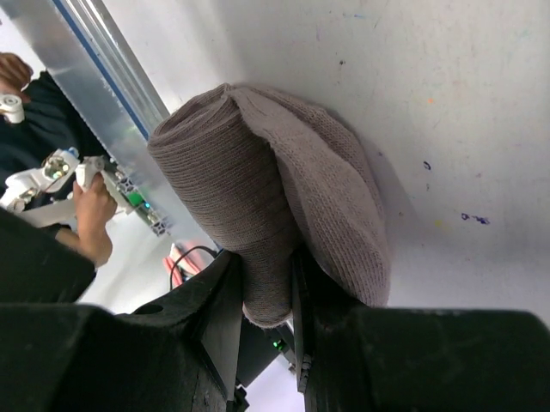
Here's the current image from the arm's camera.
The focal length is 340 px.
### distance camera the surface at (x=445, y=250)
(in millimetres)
91 millimetres

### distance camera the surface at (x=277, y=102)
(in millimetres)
103 millimetres

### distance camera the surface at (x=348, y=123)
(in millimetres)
89 millimetres

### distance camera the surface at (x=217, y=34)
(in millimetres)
111 millimetres

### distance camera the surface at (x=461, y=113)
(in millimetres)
63 millimetres

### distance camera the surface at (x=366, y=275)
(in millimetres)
95 millimetres

